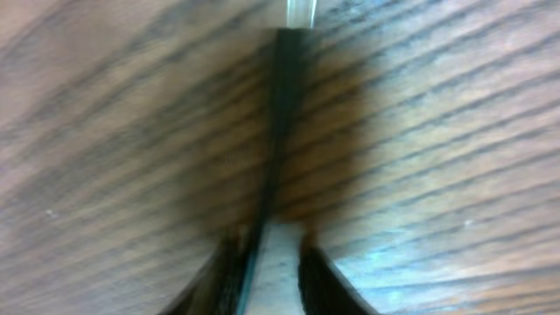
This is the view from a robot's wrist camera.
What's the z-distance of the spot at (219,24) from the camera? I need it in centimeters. 7.9
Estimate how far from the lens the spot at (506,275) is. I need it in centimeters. 9.5
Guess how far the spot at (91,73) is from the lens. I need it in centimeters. 8.6
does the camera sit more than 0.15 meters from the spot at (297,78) no
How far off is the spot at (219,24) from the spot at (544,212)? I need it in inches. 4.5
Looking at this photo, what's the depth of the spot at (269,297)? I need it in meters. 0.104
